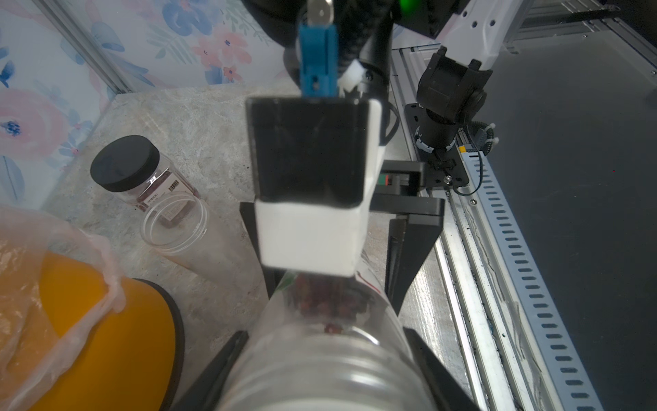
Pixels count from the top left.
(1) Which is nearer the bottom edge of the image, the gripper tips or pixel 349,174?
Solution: the gripper tips
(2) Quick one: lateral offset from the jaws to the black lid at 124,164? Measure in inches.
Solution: left: 10.9 inches
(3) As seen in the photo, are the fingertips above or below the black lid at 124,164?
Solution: below
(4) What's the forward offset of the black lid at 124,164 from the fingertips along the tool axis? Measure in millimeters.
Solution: 247 millimeters
